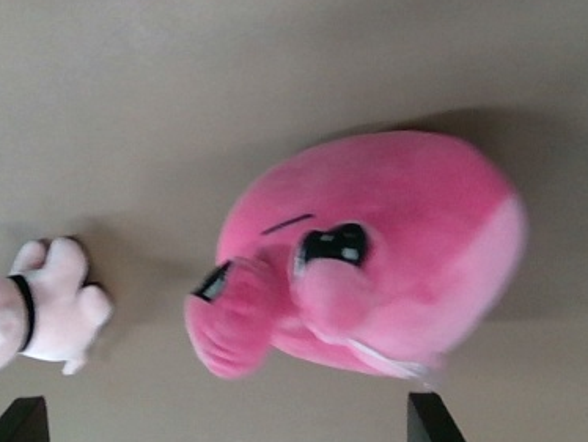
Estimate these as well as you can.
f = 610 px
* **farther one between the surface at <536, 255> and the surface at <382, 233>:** the surface at <536, 255>
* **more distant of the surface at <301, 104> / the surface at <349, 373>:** the surface at <349, 373>
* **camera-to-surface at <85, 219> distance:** 587mm
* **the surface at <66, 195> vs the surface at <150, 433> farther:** the surface at <150, 433>
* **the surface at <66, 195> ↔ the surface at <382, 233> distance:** 400mm
